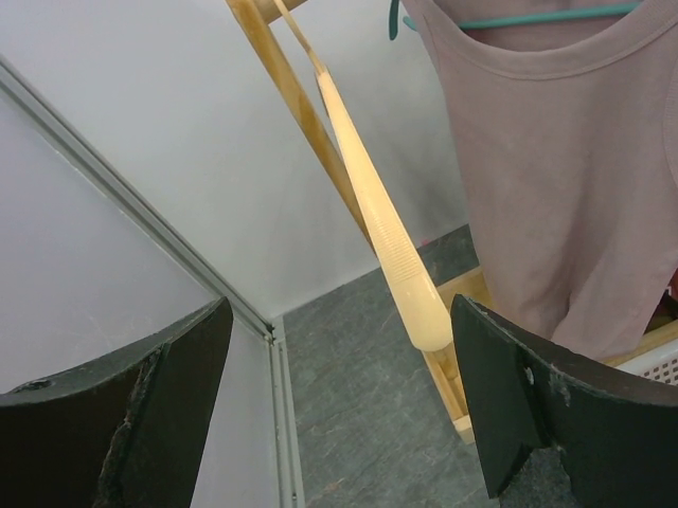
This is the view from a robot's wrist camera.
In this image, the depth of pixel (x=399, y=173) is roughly 30.1 inches.
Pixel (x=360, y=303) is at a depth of 32.7 inches.
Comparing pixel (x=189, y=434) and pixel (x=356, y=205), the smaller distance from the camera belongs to pixel (x=189, y=434).
